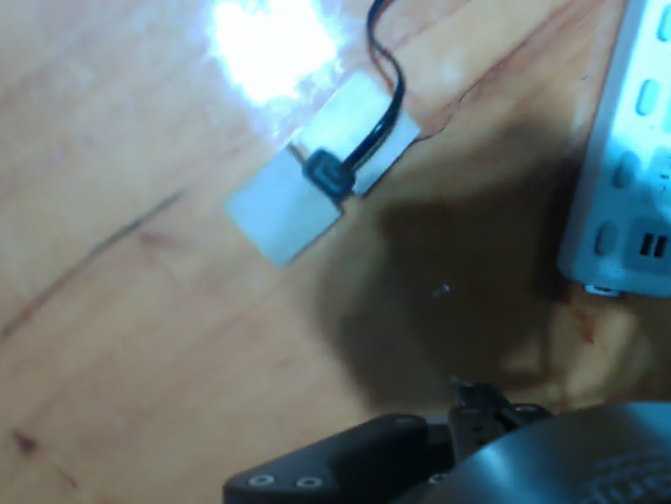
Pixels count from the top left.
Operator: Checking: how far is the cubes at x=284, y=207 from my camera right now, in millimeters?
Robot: ~350 mm
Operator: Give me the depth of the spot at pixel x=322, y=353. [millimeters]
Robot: ~424 mm
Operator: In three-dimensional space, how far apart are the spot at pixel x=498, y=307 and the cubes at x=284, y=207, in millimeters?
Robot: ~166 mm
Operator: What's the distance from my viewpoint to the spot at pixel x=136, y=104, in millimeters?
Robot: ~388 mm
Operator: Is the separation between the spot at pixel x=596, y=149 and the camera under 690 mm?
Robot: Yes
